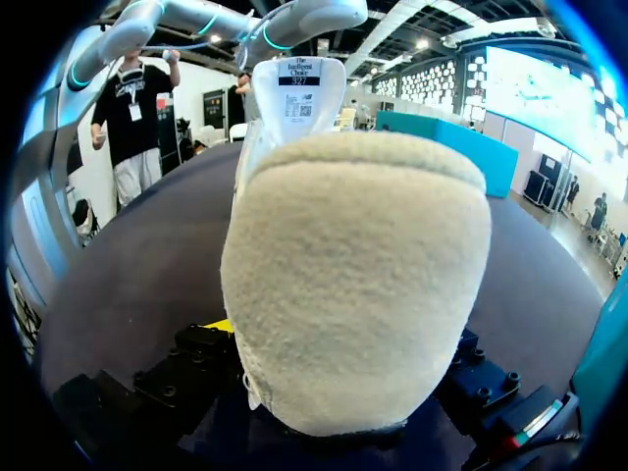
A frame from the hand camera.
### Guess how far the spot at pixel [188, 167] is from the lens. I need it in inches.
18.7 inches

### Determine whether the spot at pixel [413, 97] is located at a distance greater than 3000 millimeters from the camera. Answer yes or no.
Yes

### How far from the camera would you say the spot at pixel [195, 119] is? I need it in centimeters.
322.0 centimeters

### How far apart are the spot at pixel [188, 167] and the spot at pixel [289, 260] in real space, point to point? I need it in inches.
24.5 inches

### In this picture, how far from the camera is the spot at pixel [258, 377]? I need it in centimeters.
5.6 centimeters

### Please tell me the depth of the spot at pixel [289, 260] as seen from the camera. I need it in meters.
0.048 meters

